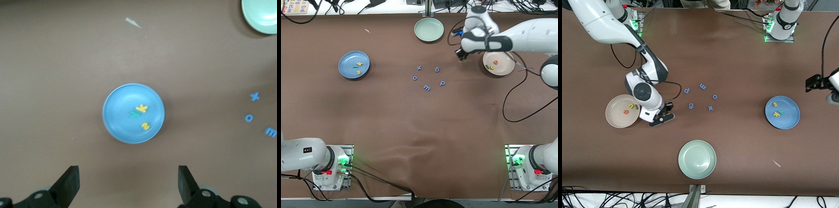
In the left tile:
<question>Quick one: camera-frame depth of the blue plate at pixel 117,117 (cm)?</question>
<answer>I'd estimate 55.6 cm.</answer>
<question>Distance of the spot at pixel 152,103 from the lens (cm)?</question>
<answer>Maybe 54.8 cm.</answer>
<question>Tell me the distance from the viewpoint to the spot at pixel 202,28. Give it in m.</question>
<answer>Looks like 0.521 m.</answer>
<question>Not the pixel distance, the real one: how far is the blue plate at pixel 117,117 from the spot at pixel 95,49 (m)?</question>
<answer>Close to 0.228 m.</answer>
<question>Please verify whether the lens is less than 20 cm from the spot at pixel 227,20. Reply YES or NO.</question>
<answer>NO.</answer>
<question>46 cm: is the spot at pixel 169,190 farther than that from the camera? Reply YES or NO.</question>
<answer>YES.</answer>
